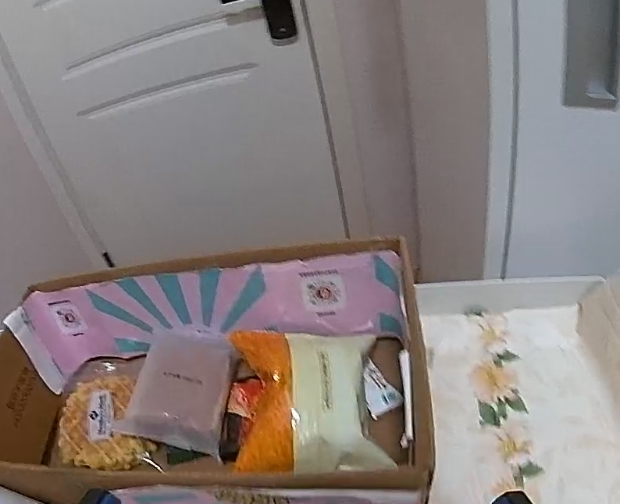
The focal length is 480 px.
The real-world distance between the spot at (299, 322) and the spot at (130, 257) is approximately one hundred twenty-one centimetres.
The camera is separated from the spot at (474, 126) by thirty-seven centimetres.
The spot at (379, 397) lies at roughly thirty-two centimetres from the camera.
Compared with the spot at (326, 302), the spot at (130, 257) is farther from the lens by one hundred nine centimetres.
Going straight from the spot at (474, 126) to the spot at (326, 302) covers nineteen centimetres.
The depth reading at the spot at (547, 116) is thirty centimetres.
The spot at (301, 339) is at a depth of thirty-one centimetres.
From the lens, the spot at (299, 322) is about thirty-five centimetres away.
